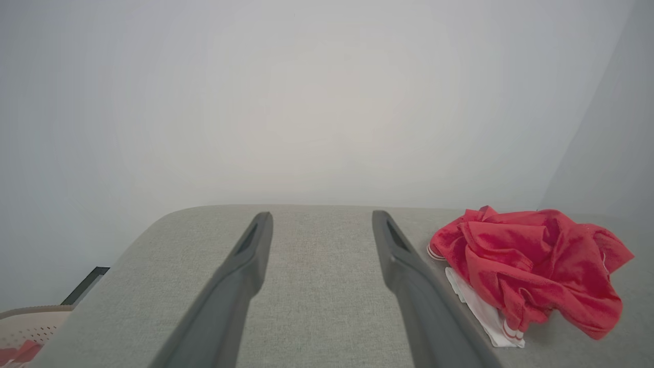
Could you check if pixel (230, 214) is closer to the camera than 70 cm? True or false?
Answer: true
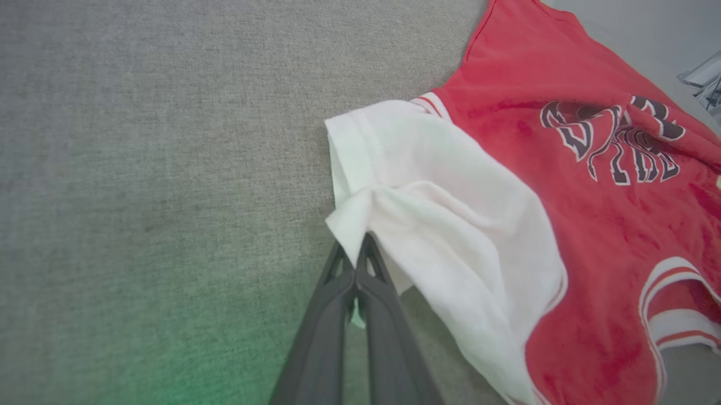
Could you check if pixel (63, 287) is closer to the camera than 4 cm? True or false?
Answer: false
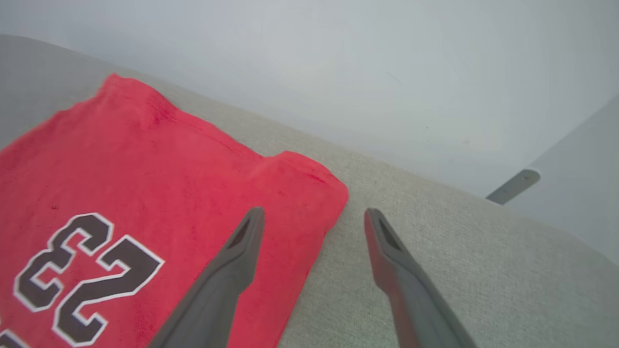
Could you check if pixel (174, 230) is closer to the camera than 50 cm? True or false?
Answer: true
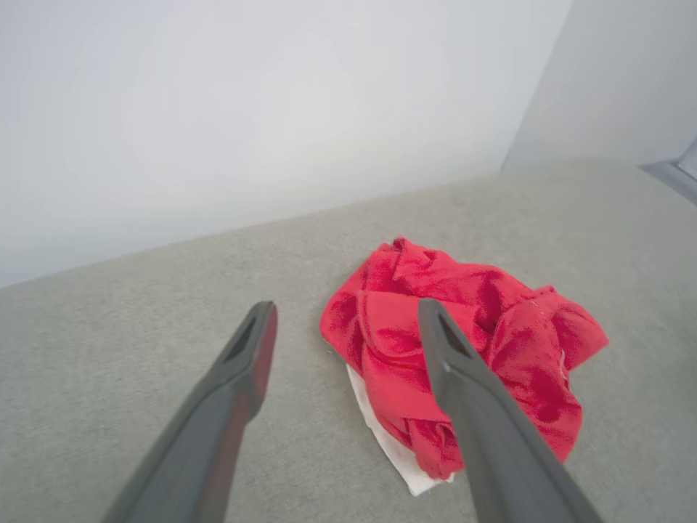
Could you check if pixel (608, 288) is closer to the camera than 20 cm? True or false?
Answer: false
